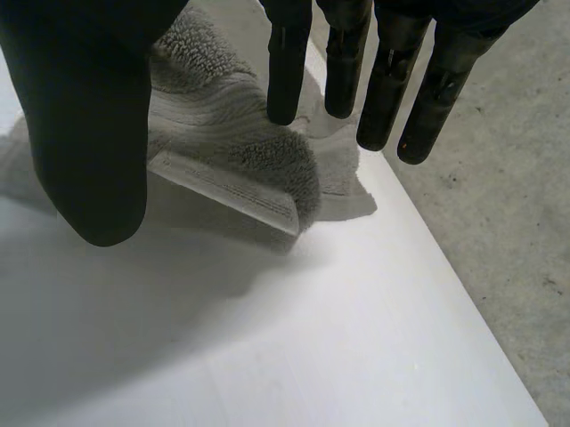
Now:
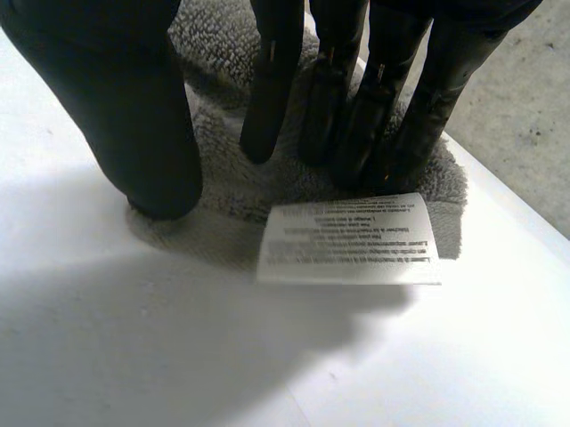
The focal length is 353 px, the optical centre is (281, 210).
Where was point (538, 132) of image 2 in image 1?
[454, 179]
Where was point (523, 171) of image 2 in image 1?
[436, 207]
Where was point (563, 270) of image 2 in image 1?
[442, 295]
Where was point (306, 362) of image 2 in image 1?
[213, 325]
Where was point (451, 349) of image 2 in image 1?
[335, 338]
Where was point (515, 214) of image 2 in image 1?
[420, 242]
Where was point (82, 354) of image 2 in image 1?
[12, 281]
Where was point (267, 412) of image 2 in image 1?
[170, 359]
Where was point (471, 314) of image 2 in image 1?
[359, 314]
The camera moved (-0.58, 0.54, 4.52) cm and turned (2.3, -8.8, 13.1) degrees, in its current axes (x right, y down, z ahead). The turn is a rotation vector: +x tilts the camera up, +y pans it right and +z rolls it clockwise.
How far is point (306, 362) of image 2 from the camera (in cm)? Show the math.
In image 1: (213, 325)
Lens distortion: small
Without the rotation = (213, 325) rotated by (-2.3, 8.8, -13.1) degrees = (296, 346)
Shift in y = 346 - 362 = -16 px
Pixels from centre = 346 - 210 = 136 px
Depth = (focal length * move down - pixels from centre * move ahead) / shift = (353 * 0.54 - 136 * 4.52) / (-16) = (190.62 - 614.72) / (-16) = -424.1 / (-16) = 26.5 cm
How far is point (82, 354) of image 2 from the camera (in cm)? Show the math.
In image 1: (12, 281)
Lens distortion: small
Without the rotation = (12, 281) rotated by (-2.3, 8.8, -13.1) degrees = (108, 337)
Shift in x = 108 - 82 = 26 px
Pixels from centre = 108 - 281 = -173 px
Depth = (focal length * move right - pixels from centre * move ahead) / shift = (353 * (-0.58) - (-173) * 4.52) / 26 = (-204.74 - (-781.96)) / 26 = 577.22 / 26 = 22.2 cm
